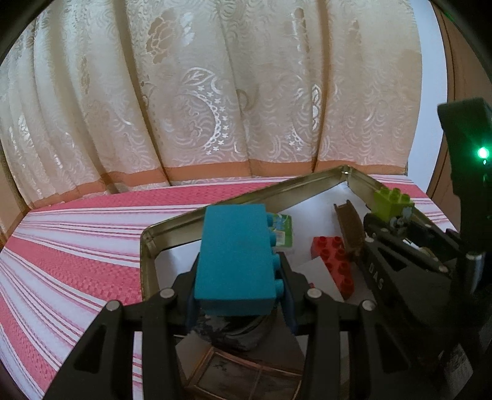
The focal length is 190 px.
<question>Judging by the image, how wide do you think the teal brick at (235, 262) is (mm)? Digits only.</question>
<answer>42</answer>
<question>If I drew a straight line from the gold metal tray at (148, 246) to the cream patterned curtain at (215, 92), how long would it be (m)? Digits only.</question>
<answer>0.219</answer>
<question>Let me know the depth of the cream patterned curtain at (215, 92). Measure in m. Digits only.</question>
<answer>0.229</answer>
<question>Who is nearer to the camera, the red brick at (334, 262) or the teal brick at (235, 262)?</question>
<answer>teal brick</answer>
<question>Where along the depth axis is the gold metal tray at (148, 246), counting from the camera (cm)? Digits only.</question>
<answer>16.5</answer>
